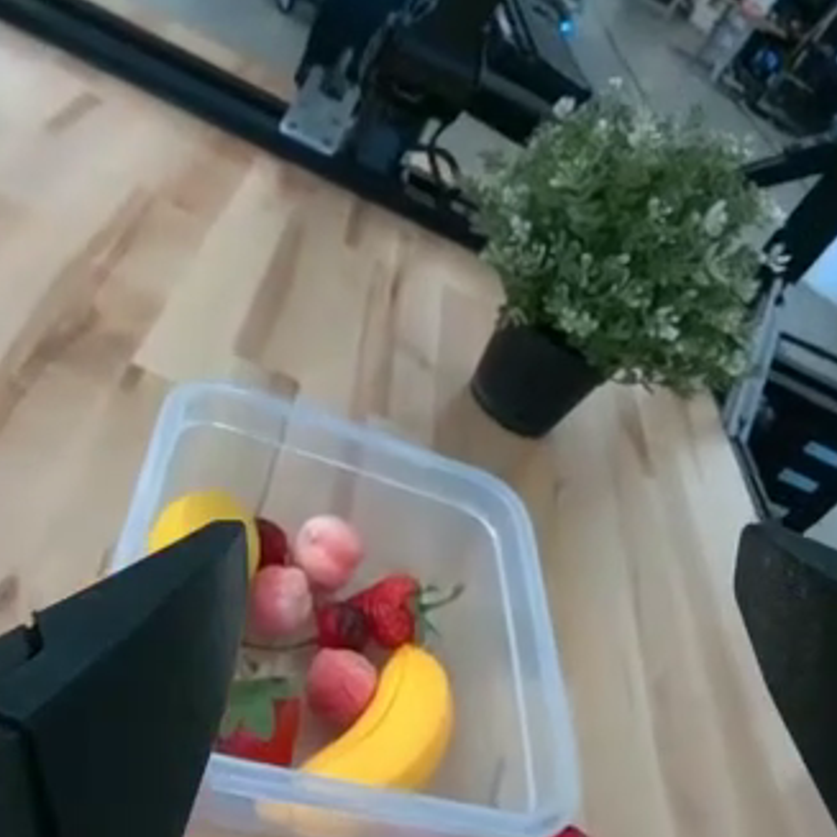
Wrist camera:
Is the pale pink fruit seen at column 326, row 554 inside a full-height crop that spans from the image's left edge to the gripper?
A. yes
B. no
A
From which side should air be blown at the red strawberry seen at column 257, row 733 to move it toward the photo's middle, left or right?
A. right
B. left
B
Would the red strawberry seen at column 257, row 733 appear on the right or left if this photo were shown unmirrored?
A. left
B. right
A
